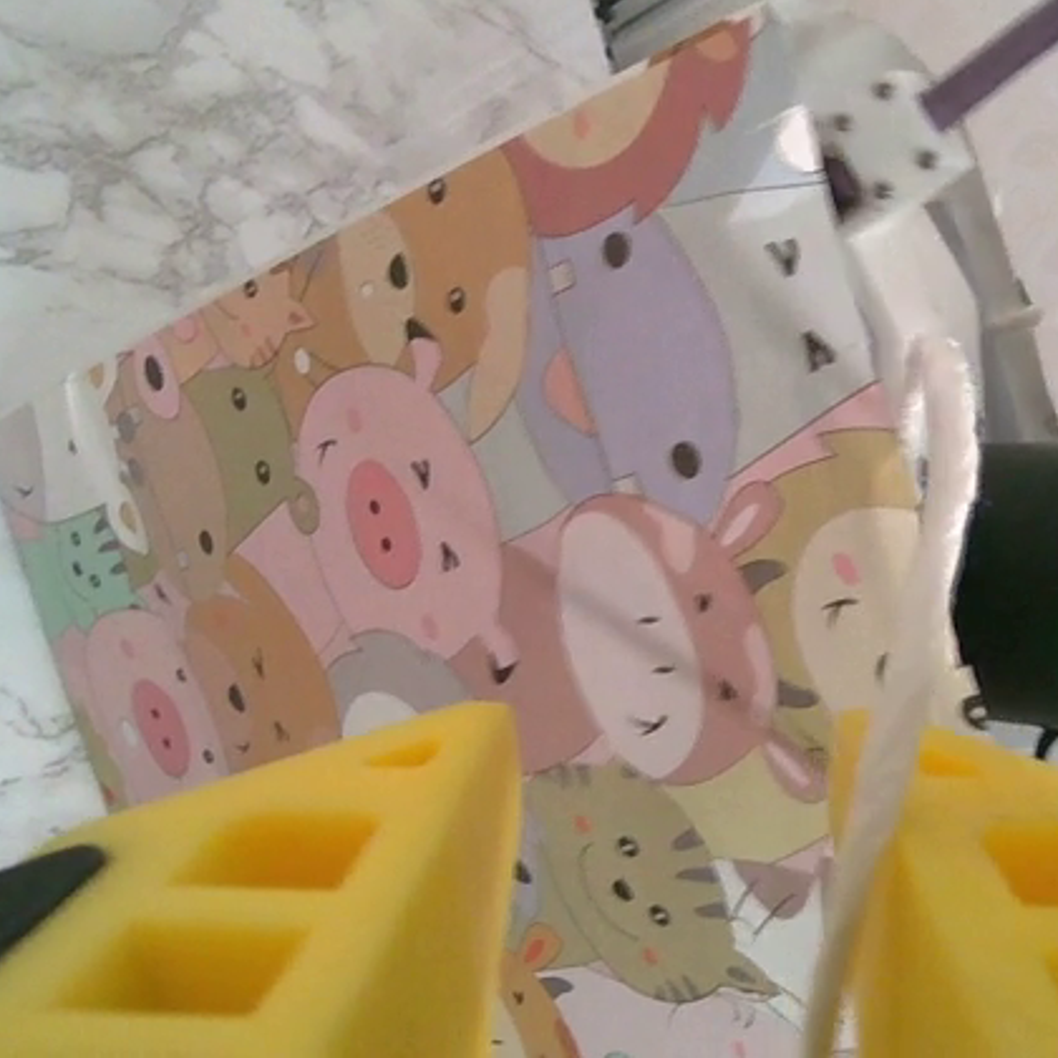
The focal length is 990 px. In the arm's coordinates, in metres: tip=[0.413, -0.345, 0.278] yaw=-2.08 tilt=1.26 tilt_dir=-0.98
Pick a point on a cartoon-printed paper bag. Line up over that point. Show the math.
Cartoon-printed paper bag: at (540, 447)
Going straight down, the gripper lands: left of the image
Gap right in the image: about 0.033 m
Gap up in the image: about 0.066 m
Image right, in the arm's axes = (cos(yaw), sin(yaw)) = (cos(-2.08), sin(-2.08)) = (-0.487, -0.873)
Image up, in the arm's axes = (-sin(yaw), cos(yaw)) = (0.873, -0.487)
Move = gap right * image right + gap up * image up = 0.033 * (-0.487, -0.873) + 0.066 * (0.873, -0.487) = (0.042, -0.061) m
Goal = tip + move = (0.413, -0.345) + (0.042, -0.061) = (0.455, -0.406) m
Length of the move = sqrt(0.042^2 + (-0.061)^2) = 0.074 m
Lined up to begin with (within 0.02 m)? 0.074 >= 0.02, so no
